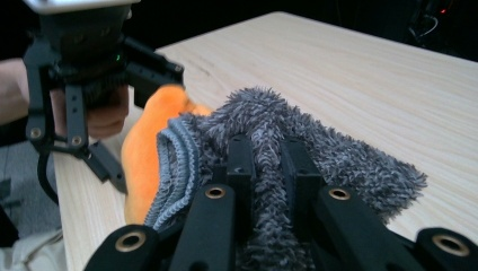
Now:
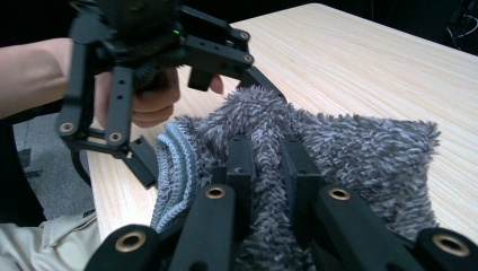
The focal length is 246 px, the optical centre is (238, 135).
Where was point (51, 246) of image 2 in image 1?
[22, 262]
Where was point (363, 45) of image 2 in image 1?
[319, 46]
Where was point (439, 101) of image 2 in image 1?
[384, 88]
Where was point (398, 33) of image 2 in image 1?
[351, 33]
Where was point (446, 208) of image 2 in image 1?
hidden
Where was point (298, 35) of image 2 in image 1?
[260, 42]
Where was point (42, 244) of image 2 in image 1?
[12, 261]
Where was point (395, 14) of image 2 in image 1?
[360, 18]
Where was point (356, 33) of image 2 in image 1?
[313, 35]
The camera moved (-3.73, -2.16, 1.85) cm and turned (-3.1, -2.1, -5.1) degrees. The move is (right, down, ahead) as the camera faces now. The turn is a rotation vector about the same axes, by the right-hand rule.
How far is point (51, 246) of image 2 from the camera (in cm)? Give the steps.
In image 1: (22, 262)
Lens distortion: small
Corrected for the turn = (22, 262) rotated by (3.1, 2.1, 5.1) degrees = (33, 224)
Parallax in y = 224 - 246 = -22 px
Pixels from centre = 224 - 135 = 89 px
Depth = (focal length * move down - pixels from centre * move ahead) / parallax = (246 * (-2.16) - 89 * 1.85) / (-22) = (-531.36 - 164.65) / (-22) = -696.01 / (-22) = 31.6 cm
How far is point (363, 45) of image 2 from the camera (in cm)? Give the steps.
In image 1: (319, 46)
Lens distortion: small
Corrected for the turn = (319, 46) rotated by (3.1, 2.1, 5.1) degrees = (339, 38)
Parallax in x = 339 - 363 = -24 px
Pixels from centre = 339 - 238 = 101 px
Depth = (focal length * move right - pixels from centre * move ahead) / parallax = (246 * (-3.73) - 101 * 1.85) / (-24) = (-917.58 - 186.85) / (-24) = -1104.43 / (-24) = 46.0 cm
